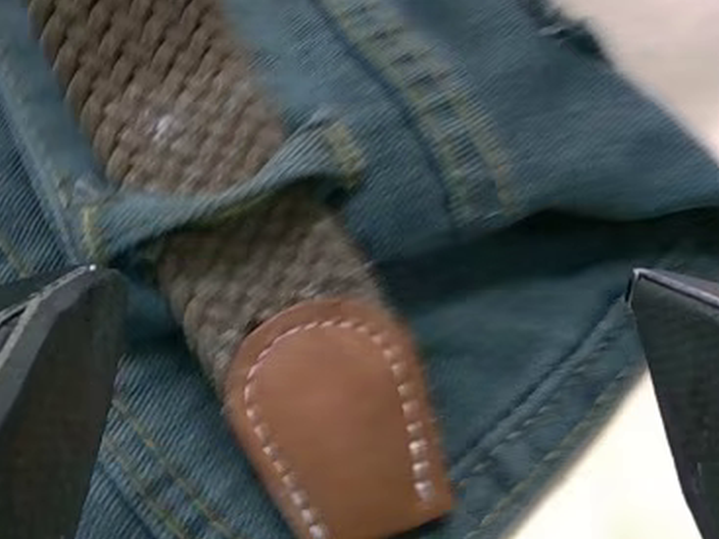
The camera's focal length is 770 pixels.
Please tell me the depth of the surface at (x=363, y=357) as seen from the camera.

~12.9 cm

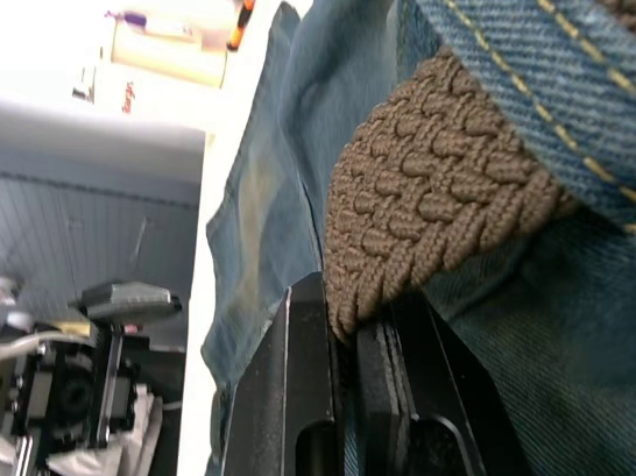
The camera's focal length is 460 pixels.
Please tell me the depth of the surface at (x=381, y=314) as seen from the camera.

~6.9 cm

